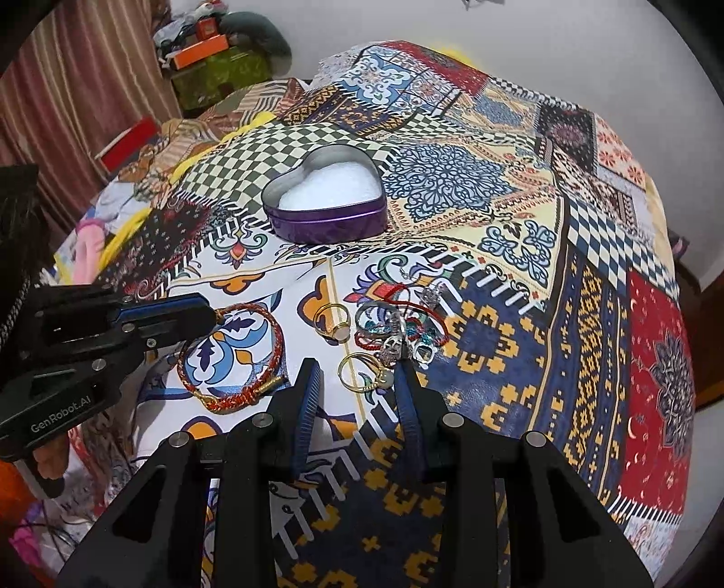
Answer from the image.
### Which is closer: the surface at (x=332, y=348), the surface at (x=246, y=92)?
The surface at (x=332, y=348).

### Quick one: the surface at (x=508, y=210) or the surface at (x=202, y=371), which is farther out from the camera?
The surface at (x=508, y=210).

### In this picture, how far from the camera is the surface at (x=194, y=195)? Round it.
Around 11 inches.

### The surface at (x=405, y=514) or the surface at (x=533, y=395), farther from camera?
The surface at (x=533, y=395).

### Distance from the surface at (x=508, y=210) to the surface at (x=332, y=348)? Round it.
Around 7 inches.

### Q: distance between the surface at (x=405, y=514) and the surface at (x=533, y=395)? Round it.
Around 3 inches.

